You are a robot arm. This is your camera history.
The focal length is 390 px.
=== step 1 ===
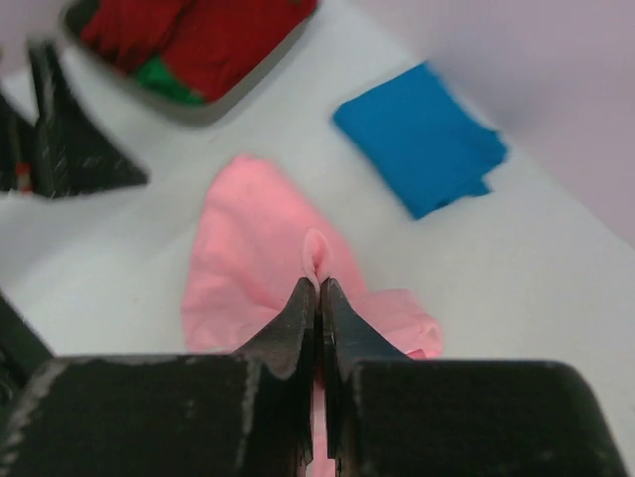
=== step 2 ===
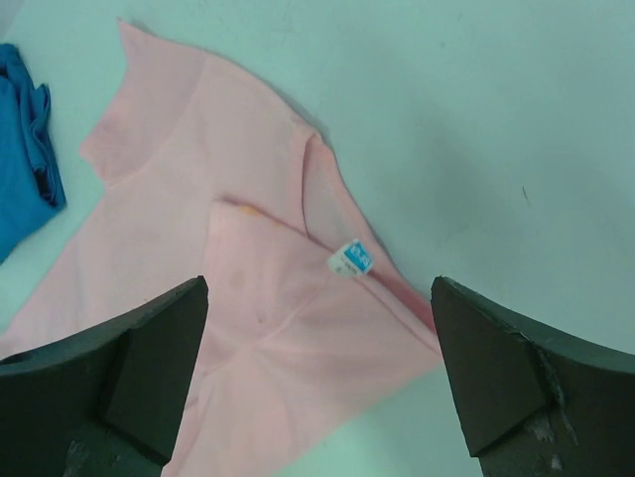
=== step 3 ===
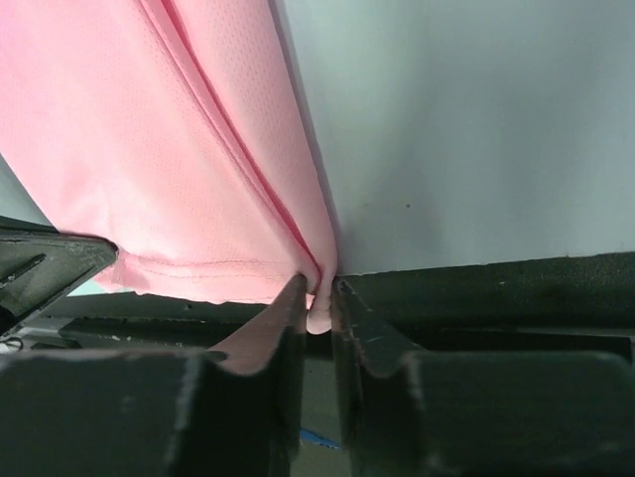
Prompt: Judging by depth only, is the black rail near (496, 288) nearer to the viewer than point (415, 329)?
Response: Yes

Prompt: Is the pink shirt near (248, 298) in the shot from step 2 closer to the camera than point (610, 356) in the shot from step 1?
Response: Yes

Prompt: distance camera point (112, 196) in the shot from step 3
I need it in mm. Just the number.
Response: 181

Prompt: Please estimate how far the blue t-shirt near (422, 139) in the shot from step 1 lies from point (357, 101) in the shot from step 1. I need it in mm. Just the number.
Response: 116

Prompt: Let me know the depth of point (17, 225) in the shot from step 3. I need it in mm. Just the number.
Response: 210

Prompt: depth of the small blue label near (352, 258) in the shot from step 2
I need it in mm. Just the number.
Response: 278

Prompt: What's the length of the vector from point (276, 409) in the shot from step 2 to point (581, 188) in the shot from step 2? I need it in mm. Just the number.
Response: 274

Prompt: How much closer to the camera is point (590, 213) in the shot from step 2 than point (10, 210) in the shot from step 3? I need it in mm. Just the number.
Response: 83

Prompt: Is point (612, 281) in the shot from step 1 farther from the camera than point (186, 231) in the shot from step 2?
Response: Yes

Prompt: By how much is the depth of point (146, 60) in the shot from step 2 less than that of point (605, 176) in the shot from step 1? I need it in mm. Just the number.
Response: 219

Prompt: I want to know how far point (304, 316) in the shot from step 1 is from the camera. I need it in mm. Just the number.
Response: 101

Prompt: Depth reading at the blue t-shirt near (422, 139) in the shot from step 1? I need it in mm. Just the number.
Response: 590

